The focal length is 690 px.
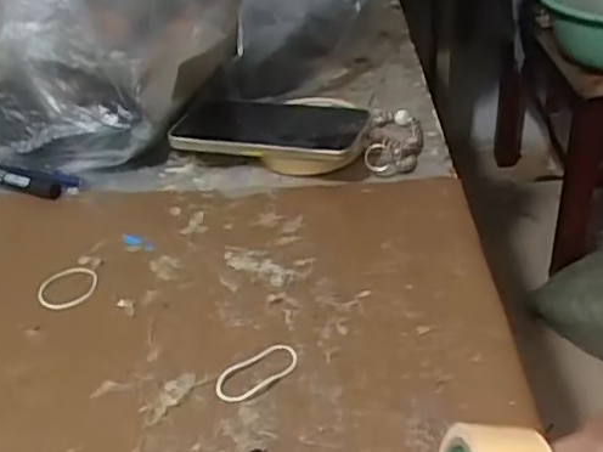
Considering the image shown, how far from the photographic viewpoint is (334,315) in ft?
1.401

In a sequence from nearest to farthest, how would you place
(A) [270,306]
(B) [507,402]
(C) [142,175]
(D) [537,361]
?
(B) [507,402], (A) [270,306], (C) [142,175], (D) [537,361]

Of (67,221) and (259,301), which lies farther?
(67,221)

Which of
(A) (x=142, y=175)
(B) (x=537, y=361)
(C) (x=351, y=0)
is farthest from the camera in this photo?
(B) (x=537, y=361)

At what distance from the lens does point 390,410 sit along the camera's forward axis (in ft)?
1.215

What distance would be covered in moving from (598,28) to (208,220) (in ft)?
2.768

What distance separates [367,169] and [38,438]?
0.306 m

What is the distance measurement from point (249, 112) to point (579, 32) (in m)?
0.714

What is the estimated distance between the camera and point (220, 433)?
0.363 meters

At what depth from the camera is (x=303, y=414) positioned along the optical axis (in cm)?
37.0

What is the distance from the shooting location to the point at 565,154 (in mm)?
1322

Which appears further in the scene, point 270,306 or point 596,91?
point 596,91

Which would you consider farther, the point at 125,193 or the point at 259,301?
the point at 125,193

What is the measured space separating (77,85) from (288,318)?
0.271 m

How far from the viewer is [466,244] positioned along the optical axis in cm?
46.7

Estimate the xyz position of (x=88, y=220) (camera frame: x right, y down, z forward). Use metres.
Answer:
(-0.162, -0.004, 0.532)

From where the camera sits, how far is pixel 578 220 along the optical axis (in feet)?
4.776

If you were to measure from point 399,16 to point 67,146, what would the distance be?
1.529ft

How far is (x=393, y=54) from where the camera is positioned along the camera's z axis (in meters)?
0.764

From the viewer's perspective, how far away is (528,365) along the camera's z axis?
138.5 cm

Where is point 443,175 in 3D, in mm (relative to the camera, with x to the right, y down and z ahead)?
(113, -40, 550)

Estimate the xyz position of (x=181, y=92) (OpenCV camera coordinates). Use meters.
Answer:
(-0.101, -0.112, 0.588)

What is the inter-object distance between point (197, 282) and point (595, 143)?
101.4 cm
